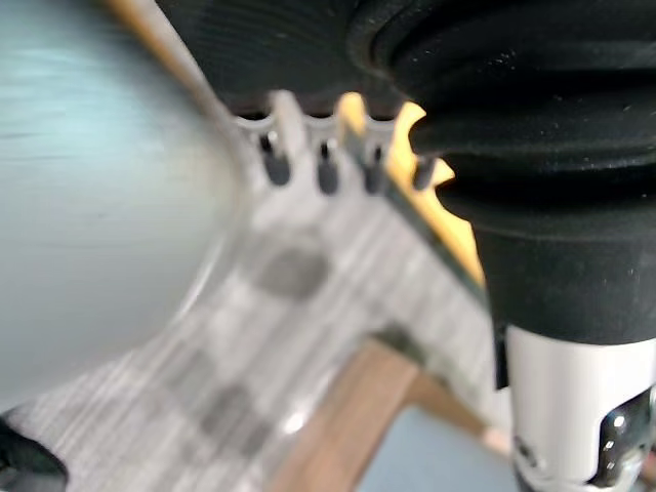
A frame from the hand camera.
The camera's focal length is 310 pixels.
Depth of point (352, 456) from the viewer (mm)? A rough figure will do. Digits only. 558
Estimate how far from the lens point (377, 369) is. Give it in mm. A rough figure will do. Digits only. 640
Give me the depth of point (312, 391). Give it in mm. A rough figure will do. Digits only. 676
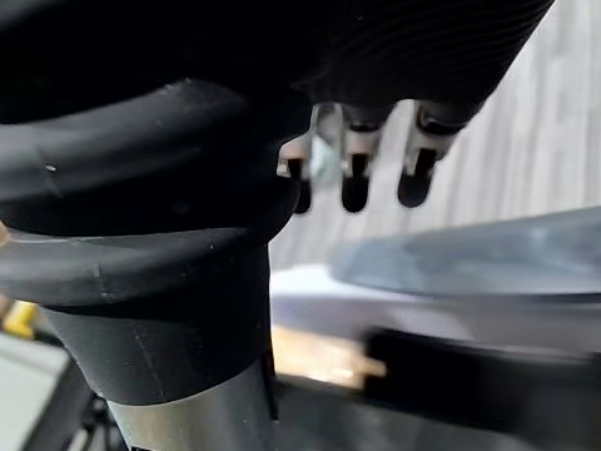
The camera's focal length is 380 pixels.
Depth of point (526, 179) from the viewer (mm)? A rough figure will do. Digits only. 735
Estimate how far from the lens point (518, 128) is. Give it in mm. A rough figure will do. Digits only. 798
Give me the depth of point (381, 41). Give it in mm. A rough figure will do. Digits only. 76
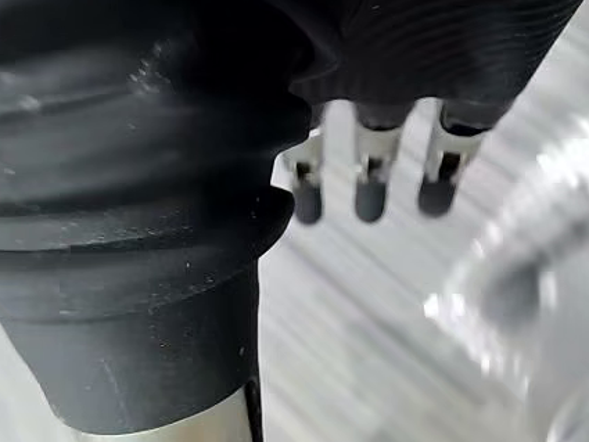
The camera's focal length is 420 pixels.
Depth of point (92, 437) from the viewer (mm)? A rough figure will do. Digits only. 69
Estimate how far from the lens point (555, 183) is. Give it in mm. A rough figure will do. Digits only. 520
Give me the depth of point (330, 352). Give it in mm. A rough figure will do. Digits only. 657
